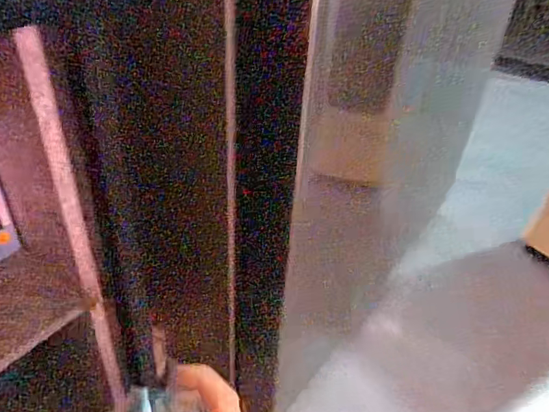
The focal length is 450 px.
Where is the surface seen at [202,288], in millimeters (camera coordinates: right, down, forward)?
(-103, 117, 632)

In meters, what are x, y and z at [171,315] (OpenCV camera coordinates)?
(-0.146, 0.154, 0.627)

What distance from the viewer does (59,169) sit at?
412 millimetres

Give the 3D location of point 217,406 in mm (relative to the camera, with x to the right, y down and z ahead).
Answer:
(-36, 124, 282)

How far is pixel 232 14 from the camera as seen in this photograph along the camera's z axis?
0.44 meters

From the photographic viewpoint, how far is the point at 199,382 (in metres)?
0.29

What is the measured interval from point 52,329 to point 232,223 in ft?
0.82

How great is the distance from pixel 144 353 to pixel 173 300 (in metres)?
0.08

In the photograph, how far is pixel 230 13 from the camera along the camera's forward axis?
43.5cm

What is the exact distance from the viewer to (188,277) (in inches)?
24.66

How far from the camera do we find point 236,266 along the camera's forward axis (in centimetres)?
63.3

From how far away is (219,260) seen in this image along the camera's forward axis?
627 millimetres

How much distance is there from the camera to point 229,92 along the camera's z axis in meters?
0.48

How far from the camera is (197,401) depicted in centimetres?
29.9
